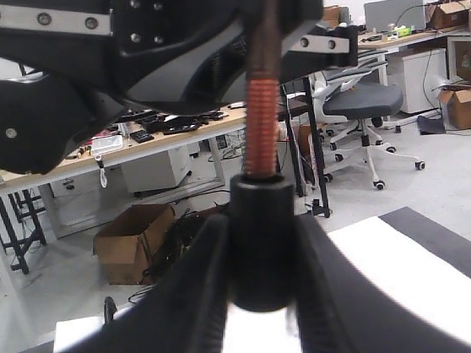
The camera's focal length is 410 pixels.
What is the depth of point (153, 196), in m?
2.93
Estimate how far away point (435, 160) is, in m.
2.76
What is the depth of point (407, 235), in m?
0.75
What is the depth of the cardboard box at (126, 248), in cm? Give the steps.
Actual span ≈ 41.0 cm
Edge pixels: (114, 284), (143, 204)
Span in pixels = √((143 − 114)² + (284 − 204)²) = 85 px
Depth = focal length × actual span ÷ span in pixels = 410 × 41.0 ÷ 85 = 197.8 cm
